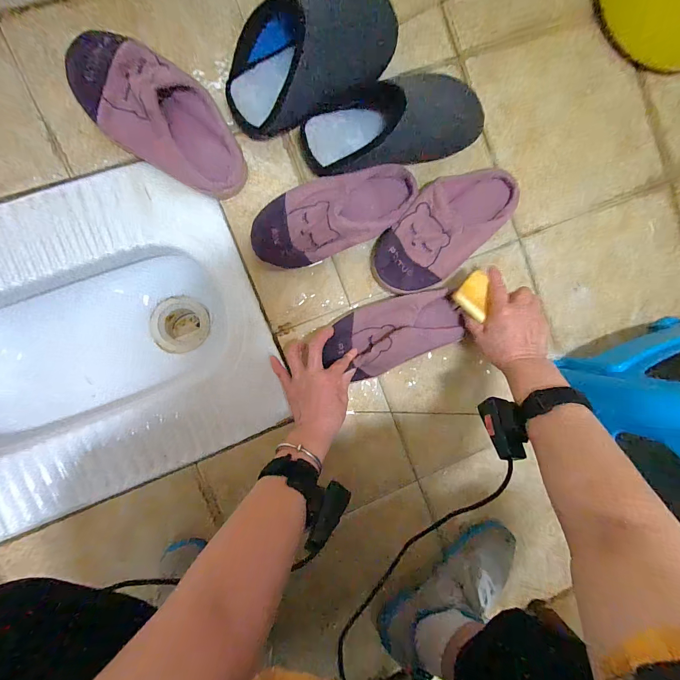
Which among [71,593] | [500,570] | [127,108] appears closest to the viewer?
[71,593]

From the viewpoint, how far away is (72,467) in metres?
0.473

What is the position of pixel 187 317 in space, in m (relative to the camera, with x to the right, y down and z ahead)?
(-0.296, -0.044, 0.646)

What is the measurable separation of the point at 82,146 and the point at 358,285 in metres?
0.421

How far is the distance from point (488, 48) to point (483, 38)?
1.6cm

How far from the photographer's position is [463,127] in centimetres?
48.5

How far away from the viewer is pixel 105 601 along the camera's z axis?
30.4 cm

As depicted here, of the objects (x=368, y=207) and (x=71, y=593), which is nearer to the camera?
(x=71, y=593)

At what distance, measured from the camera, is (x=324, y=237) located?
0.464m

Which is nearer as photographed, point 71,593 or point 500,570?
point 71,593

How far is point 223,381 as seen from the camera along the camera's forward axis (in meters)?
0.507

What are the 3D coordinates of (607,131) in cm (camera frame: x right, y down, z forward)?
(43.3, -33.9, 53.8)

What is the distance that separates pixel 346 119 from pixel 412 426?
45.6cm

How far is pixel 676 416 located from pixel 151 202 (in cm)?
70.7

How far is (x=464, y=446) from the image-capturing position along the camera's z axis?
53.6cm

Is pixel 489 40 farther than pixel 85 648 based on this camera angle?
Yes

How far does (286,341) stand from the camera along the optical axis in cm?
49.9

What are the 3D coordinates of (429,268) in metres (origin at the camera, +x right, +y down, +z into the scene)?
(0.134, -0.107, 0.497)

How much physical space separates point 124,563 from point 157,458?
0.162 metres

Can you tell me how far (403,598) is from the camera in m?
0.491

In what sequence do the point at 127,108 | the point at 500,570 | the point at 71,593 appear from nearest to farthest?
the point at 71,593 → the point at 127,108 → the point at 500,570

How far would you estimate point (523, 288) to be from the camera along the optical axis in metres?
0.461

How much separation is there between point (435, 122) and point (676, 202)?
0.461 m
